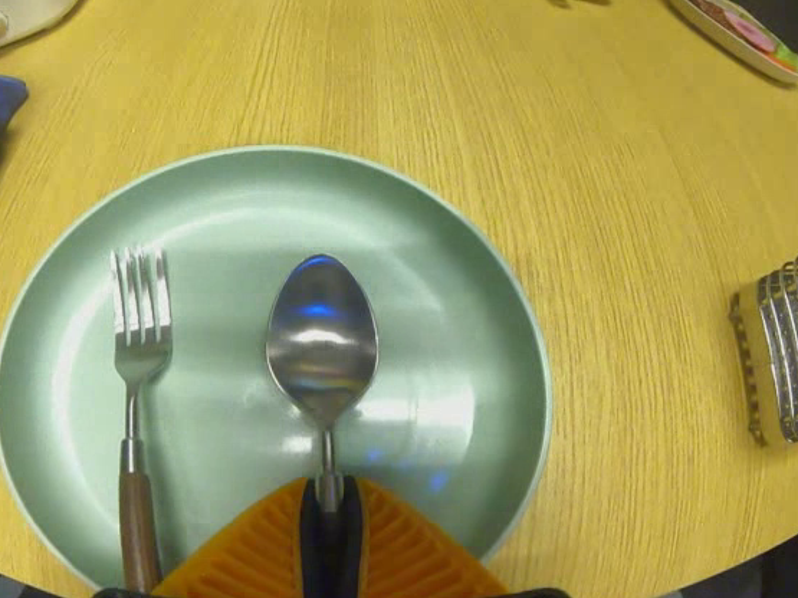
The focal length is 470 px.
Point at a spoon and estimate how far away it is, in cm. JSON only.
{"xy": [321, 327], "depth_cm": 15.0}
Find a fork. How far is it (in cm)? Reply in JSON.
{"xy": [143, 293], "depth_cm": 17.0}
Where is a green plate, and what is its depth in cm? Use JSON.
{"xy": [245, 207], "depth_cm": 18.1}
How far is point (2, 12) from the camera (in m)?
0.216
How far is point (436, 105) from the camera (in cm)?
22.7
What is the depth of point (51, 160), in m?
0.215
